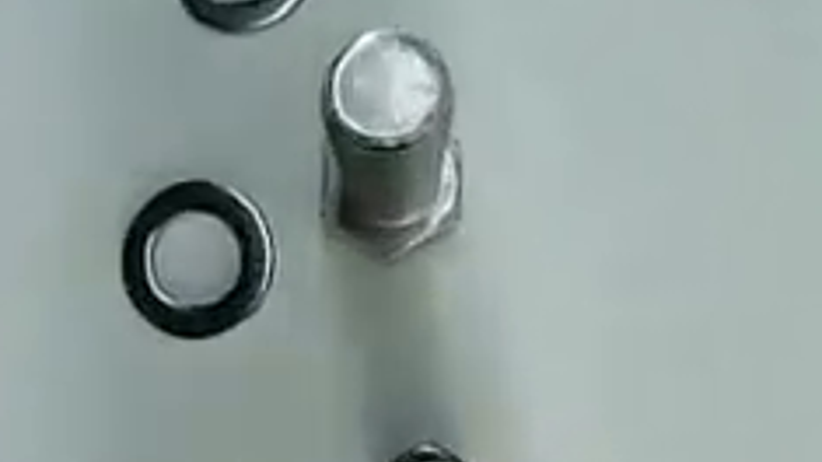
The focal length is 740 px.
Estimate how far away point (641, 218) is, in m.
0.166
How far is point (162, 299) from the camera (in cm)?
15.9
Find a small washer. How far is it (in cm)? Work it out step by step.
Pixel: (208, 197)
Edge pixels: (197, 180), (197, 337)
Span in pixels = 337 − 180 = 157 px
Actual span ≈ 3.6 cm
Depth = focal length × actual span / span in pixels = 740 × 3.6 / 157 = 17.0 cm
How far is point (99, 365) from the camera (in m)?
0.156
